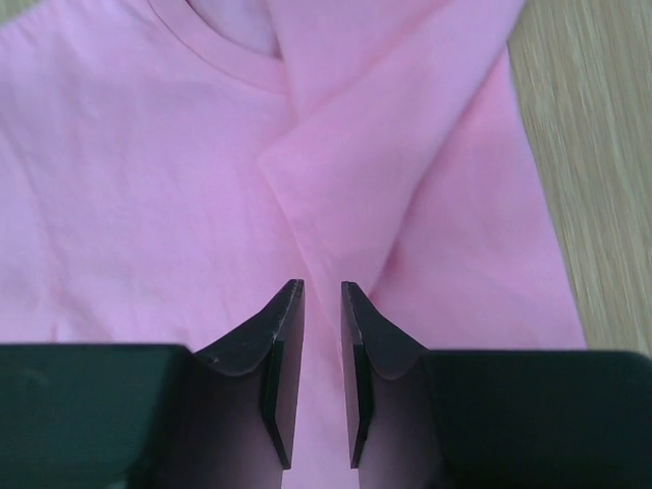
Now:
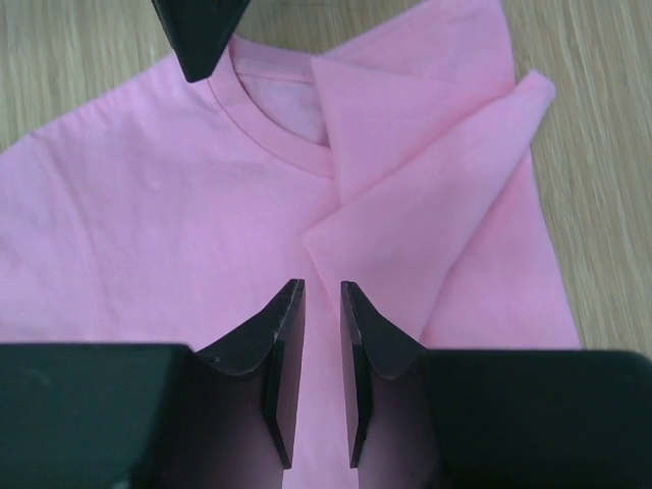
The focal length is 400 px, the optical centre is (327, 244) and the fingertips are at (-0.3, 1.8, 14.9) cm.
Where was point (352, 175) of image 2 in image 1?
[309, 88]
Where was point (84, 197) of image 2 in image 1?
[16, 129]
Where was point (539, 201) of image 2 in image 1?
[518, 109]
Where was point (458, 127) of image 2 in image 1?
[423, 27]
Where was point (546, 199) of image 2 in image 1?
[527, 106]
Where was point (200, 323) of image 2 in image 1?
[154, 259]
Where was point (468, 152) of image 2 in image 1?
[435, 53]
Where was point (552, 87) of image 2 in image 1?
out of view
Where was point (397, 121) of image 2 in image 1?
[355, 24]
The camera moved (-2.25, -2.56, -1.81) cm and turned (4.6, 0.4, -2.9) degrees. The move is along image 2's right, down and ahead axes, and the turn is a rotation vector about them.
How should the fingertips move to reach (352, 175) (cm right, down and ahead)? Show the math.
Match in image 1: (309, 88)
Lens distortion: small
Without the rotation = (309, 88) rotated by (-4.6, -0.4, 2.9) degrees = (314, 123)
Parallax in y = 123 - 175 = -52 px
Pixels from centre = 123 - 244 = -121 px
Depth = (focal length * move down - pixels from centre * move ahead) / parallax = (400 * (-2.56) - (-121) * (-1.81)) / (-52) = (-1024 - 219.01) / (-52) = -1243.01 / (-52) = 23.9 cm
Right of the camera = (x - centre x) * depth / focal length = (352 - 327) * 23.9 / 400 = 1.5 cm
Down from the camera = (y - centre y) * depth / focal length = (175 - 244) * 23.9 / 400 = -4.1 cm
Offset = (right, down, depth) - fingertips = (1.5, -4.1, 23.9) - (-0.3, 1.8, 14.9) = (1.8, -5.9, 9.0) cm
Between the fingers? no
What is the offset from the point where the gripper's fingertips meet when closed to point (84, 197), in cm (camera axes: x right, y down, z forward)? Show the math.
Match in image 1: (16, 129)
Lens distortion: small
Without the rotation = (16, 129) rotated by (-4.6, -0.4, 2.9) degrees = (23, 147)
Parallax in x = 23 - 84 = -61 px
Pixels from centre = 23 - 327 = -304 px
Depth = (focal length * move right - pixels from centre * move ahead) / parallax = (400 * (-2.25) - (-304) * (-1.81)) / (-61) = (-900 - 550.24) / (-61) = -1450.24 / (-61) = 23.8 cm
Right of the camera: about -14.7 cm
Down from the camera: about -2.8 cm
Offset = (right, down, depth) - fingertips = (-14.7, -2.8, 23.8) - (-0.3, 1.8, 14.9) = (-14.4, -4.6, 8.9) cm
Between the fingers? no
